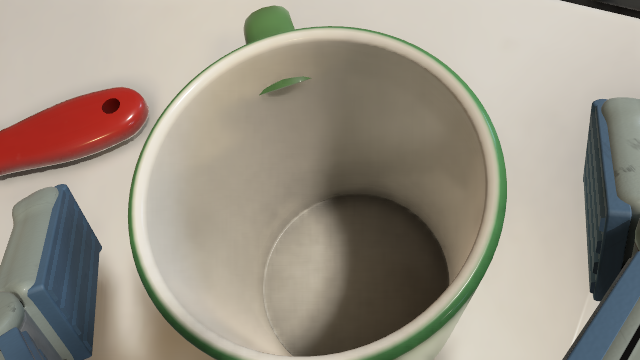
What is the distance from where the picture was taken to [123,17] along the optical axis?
274 mm

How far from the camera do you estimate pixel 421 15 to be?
0.239 meters

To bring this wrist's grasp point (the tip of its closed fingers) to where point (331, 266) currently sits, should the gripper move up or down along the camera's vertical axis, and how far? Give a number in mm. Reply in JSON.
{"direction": "down", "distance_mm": 32}

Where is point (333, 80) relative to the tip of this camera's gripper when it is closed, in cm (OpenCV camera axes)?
(0.3, -2.7, 0.6)

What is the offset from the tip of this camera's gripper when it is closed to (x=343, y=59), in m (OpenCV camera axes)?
(0.006, -0.030, -0.002)

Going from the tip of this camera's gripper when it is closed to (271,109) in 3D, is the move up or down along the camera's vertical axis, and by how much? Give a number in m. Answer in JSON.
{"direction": "up", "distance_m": 0.020}

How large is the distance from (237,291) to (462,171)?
0.258ft

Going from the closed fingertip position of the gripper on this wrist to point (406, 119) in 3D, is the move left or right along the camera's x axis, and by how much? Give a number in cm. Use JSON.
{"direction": "right", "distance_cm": 2.3}

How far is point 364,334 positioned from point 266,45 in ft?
0.344

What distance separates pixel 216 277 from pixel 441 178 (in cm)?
7.0

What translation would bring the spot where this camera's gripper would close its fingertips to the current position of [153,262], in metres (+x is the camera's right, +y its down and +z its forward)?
(-0.034, 0.017, -0.025)

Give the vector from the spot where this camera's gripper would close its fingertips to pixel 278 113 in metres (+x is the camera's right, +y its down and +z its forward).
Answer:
(-0.012, -0.019, 0.016)

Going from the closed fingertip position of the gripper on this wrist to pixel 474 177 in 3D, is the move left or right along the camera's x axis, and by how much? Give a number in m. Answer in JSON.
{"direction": "right", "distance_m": 0.034}

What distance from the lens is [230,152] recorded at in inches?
5.59

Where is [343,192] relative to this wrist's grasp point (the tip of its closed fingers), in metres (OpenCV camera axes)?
(0.009, 0.005, 0.068)

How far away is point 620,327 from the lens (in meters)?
0.065

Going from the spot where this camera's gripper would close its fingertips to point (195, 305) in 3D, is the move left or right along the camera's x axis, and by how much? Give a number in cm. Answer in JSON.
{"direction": "left", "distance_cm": 2.7}

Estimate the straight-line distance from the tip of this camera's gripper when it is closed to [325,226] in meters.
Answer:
0.068

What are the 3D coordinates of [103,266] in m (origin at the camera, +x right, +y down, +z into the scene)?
(-0.091, 0.036, 0.210)

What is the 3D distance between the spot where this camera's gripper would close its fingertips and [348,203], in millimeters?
70
